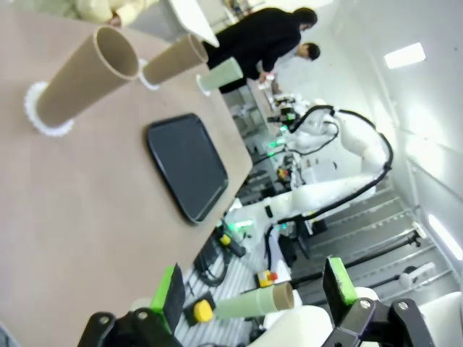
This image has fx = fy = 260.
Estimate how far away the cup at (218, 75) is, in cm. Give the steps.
Actual size ≈ 7.8 cm
Edge pixels: (214, 67), (223, 85)
Size in the image = √((223 − 214)² + (85 − 67)²) = 20 px
Depth = focal length × actual size / size in the image = 260 × 7.8 / 20 = 101.4 cm
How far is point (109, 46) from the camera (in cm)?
31.0
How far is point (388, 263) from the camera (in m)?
3.25
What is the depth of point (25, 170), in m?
0.27
